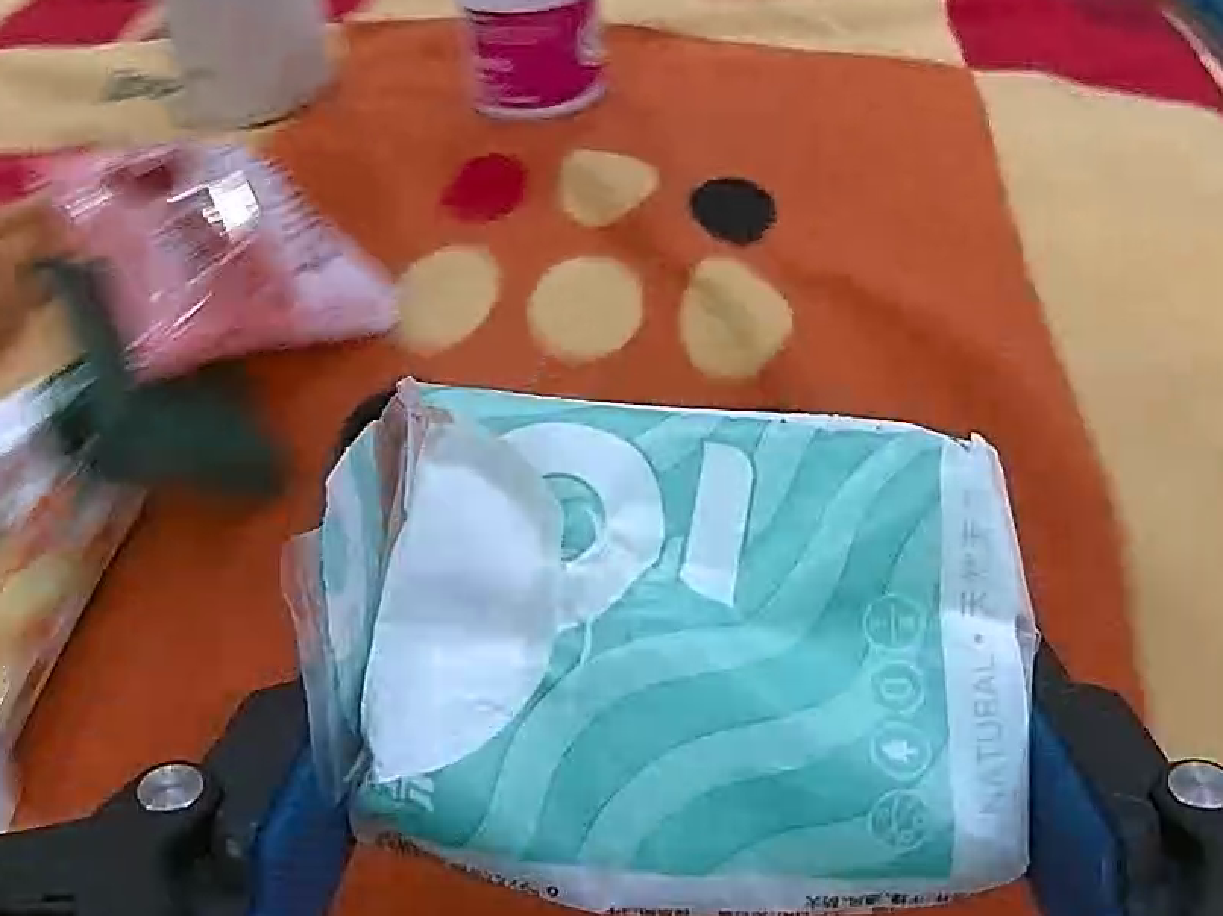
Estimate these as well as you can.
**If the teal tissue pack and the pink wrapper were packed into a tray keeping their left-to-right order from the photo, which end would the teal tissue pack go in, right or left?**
Right

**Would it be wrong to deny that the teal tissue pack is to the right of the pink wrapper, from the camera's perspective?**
Yes

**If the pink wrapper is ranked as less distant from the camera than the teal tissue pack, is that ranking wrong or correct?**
Wrong

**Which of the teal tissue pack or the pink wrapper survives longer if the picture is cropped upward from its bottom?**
The pink wrapper

